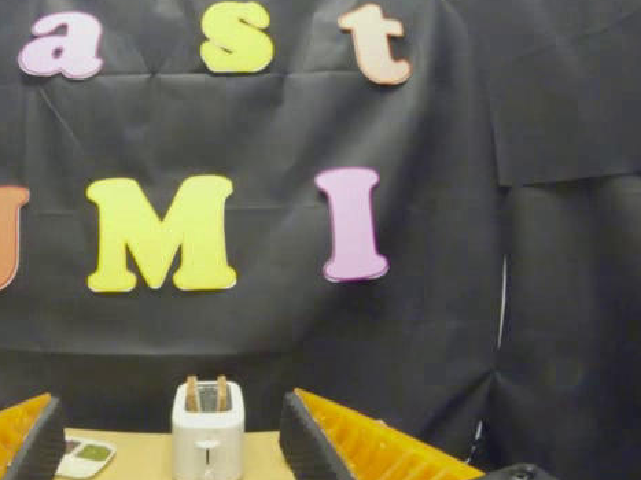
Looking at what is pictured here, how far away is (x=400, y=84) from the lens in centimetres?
126.4

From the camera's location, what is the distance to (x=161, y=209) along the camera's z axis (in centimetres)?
101.3

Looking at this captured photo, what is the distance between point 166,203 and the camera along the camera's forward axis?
1019mm

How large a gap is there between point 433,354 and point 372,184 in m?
0.540

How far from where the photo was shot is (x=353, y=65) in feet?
4.030

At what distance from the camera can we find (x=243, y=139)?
3.602 ft

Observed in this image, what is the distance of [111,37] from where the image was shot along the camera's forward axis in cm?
99.1

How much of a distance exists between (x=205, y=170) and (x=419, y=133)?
62.4 centimetres

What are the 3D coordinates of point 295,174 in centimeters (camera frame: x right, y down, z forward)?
(-5.9, -18.8, 112.6)

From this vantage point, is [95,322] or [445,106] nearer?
[95,322]

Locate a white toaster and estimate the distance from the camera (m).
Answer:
(209,435), 0.647 m

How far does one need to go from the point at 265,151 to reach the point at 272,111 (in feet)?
0.433

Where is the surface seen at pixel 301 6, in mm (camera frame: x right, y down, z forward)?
(2, -820, 1215)

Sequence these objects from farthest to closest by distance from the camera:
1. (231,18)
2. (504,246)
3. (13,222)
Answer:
(504,246) > (231,18) > (13,222)

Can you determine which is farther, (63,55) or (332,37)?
(332,37)

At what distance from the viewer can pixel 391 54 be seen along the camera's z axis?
1.278m

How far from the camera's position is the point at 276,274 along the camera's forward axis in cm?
106.6

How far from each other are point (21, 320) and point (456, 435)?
125.9cm
